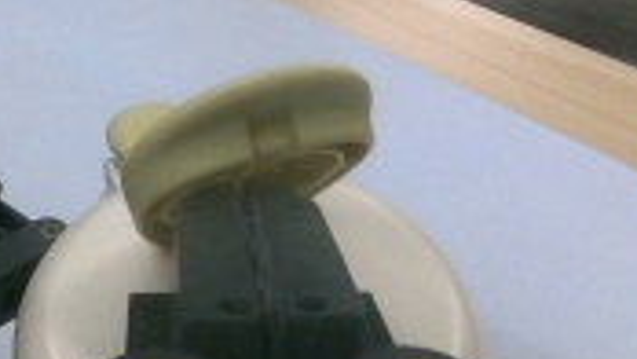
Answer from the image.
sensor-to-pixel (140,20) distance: 40 cm.
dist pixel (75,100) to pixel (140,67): 4 cm.
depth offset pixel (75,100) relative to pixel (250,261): 26 cm.
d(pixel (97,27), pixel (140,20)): 2 cm.
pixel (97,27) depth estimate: 39 cm.
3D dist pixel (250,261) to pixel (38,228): 10 cm.
